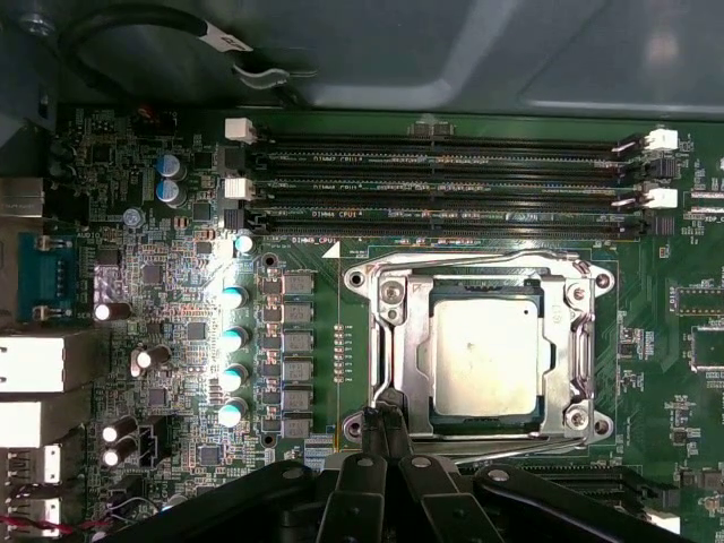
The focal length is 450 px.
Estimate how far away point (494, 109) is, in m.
0.170
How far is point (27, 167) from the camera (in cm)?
15.3
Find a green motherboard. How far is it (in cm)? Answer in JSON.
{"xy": [170, 339], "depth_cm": 16.7}
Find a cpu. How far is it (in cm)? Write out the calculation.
Location: (484, 355)
Edge pixels: (486, 299), (486, 415)
Size in pixels = 415 - 299 = 116 px
Physical size: about 4.3 cm
Depth = focal length * physical size / size in pixels = 450 * 4.3 / 116 = 16.7 cm
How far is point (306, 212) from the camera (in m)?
0.169
